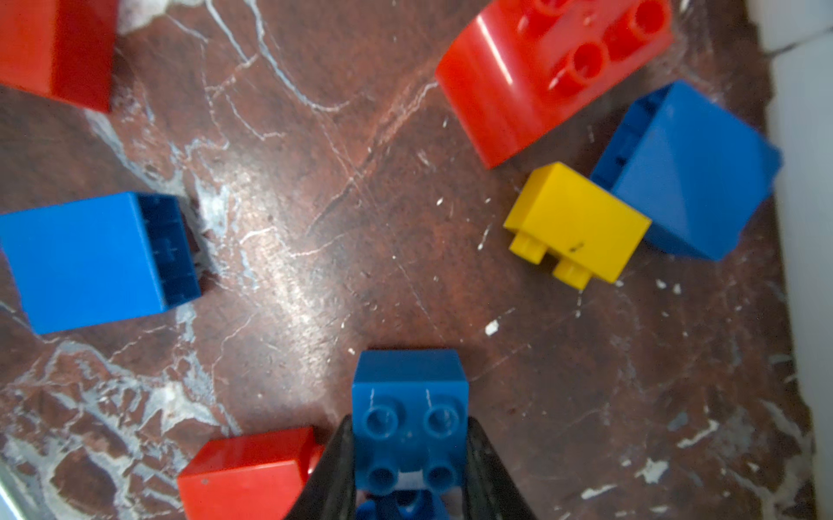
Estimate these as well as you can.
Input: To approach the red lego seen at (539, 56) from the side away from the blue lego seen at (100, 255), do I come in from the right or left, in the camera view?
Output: Right.
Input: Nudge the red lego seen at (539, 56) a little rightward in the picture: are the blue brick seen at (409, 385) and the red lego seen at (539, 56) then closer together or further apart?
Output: Further apart.
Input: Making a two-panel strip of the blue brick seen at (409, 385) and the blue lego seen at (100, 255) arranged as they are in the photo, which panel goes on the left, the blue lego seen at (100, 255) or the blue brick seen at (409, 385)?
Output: The blue lego.
